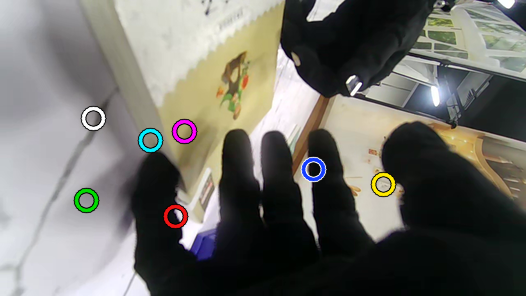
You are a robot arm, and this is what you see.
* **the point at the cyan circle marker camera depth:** 4.3in.
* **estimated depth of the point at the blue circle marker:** 4.9in.
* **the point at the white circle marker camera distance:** 3.3in.
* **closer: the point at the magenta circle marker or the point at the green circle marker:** The point at the green circle marker.
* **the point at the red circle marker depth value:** 4.1in.
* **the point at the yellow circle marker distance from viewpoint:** 26.4in.
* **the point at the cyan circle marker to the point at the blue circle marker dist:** 3.4in.
